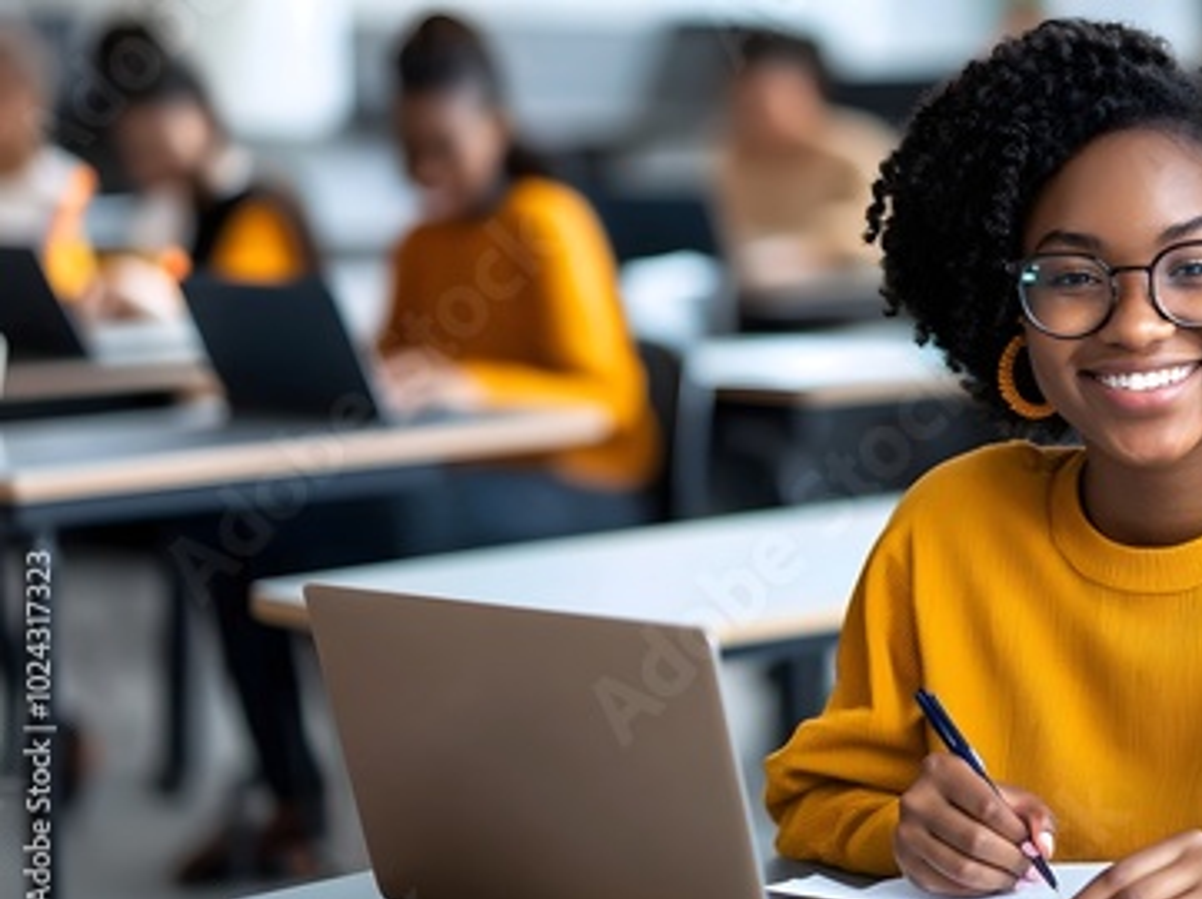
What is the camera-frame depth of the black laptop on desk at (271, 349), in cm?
362.3
